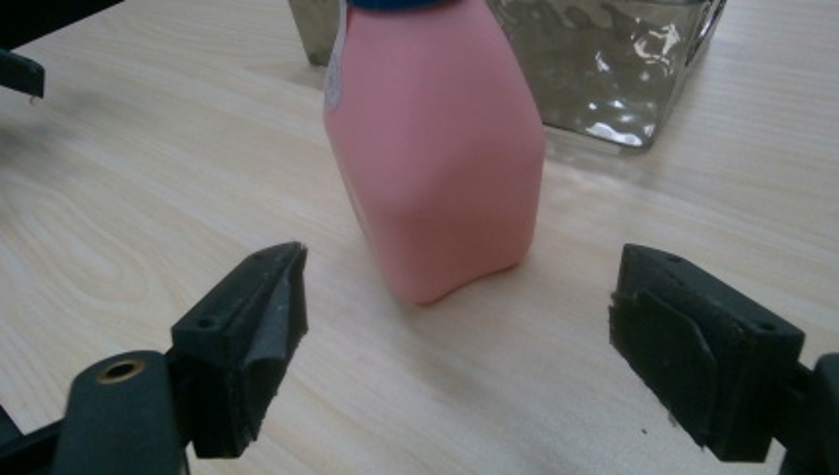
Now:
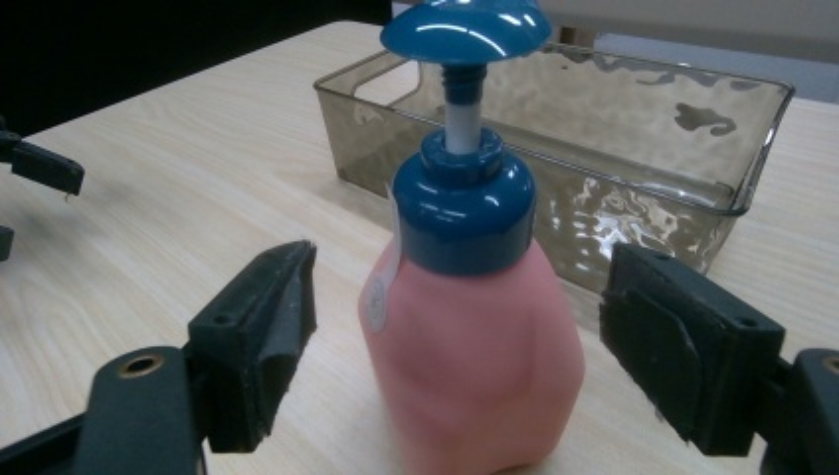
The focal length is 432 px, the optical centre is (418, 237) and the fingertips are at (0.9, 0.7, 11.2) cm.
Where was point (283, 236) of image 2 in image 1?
[259, 119]
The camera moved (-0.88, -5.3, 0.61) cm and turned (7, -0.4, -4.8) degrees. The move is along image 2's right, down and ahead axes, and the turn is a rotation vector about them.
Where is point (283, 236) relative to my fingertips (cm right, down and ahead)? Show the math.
Match in image 1: (259, 119)
Lens distortion: small
Without the rotation = (259, 119) rotated by (-7, 0.4, 4.8) degrees = (275, 162)
Parallax in y = 162 − 236 = -74 px
Pixels from centre = 162 − 237 = -75 px
Depth = (focal length × move down − pixels from centre × move ahead) ÷ parallax = (432 × (-5.3) − (-75) × 0.61) ÷ (-74) = (-2289.6 − (-45.75)) ÷ (-74) = -2243.85 ÷ (-74) = 30.3 cm
Right of the camera = (x − centre x) × depth ÷ focal length = (283 − 418) × 30.3 ÷ 432 = -9.5 cm
Down from the camera = (y − centre y) × depth ÷ focal length = (236 − 237) × 30.3 ÷ 432 = -0.1 cm
From the fingertips = (right, down, depth) − fingertips = (-9.5, -0.1, 30.3) − (0.9, 0.7, 11.2) = (-10.4, -0.8, 19.1) cm
Between the fingers? no
